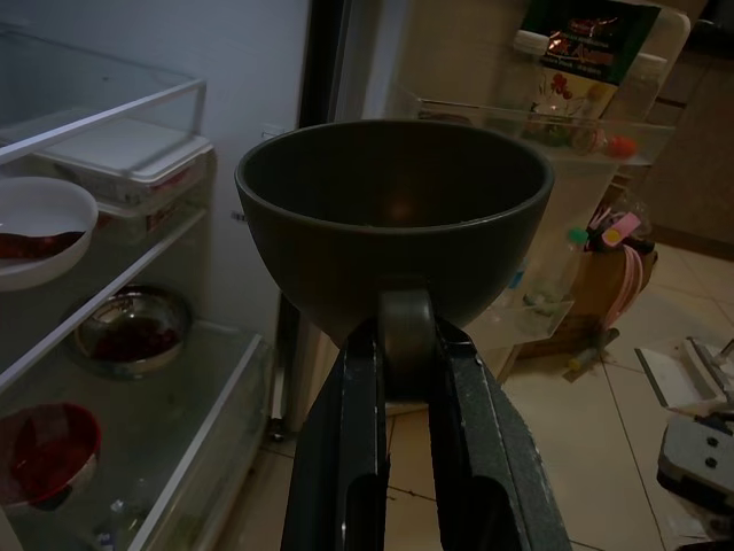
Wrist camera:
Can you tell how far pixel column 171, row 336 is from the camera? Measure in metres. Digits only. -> 0.655
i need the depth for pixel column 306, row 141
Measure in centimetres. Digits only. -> 15.9
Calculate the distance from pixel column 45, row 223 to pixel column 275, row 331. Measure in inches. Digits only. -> 14.4
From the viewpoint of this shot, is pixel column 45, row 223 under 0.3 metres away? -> no
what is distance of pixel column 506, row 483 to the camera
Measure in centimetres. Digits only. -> 6.3
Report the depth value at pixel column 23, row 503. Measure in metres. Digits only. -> 0.448
